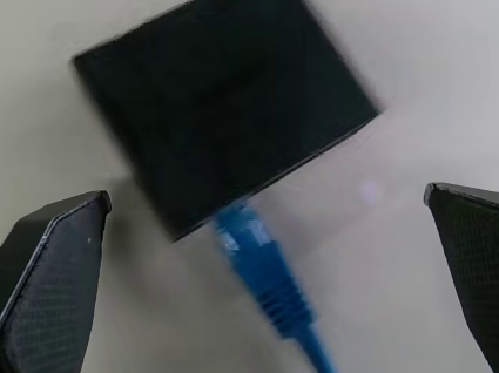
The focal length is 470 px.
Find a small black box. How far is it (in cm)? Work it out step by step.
Location: (223, 99)
Opposite edges: (174, 9), (277, 179)
Span in the image = √((277 − 174)² + (179 − 9)²) = 199 px
True span ≈ 4.6 cm
Depth = focal length × true span / span in the image = 470 × 4.6 / 199 = 10.9 cm
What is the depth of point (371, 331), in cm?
10.4
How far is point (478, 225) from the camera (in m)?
0.084
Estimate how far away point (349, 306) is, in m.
0.106
